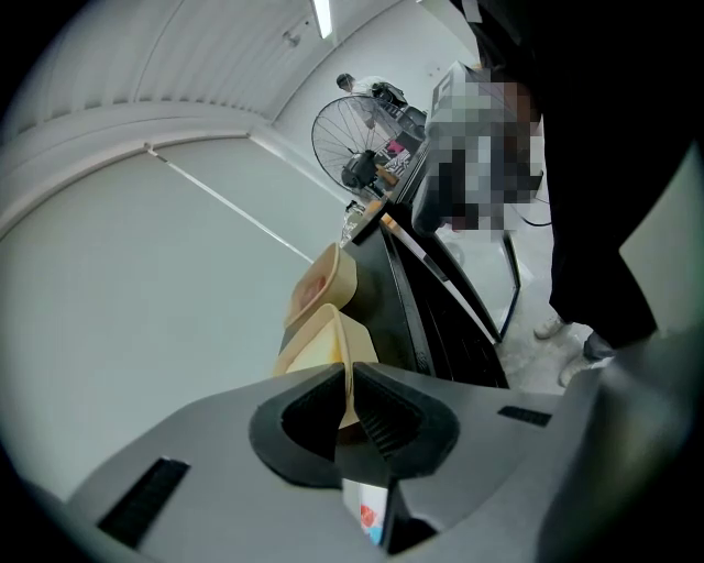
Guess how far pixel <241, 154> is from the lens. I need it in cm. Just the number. 138.1
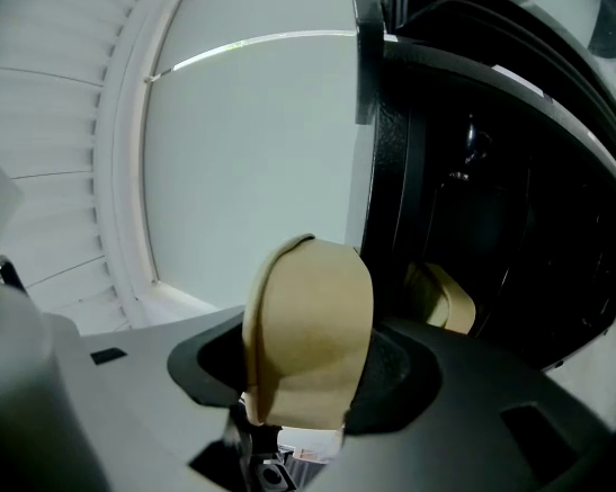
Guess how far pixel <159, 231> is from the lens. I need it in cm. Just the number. 106.4
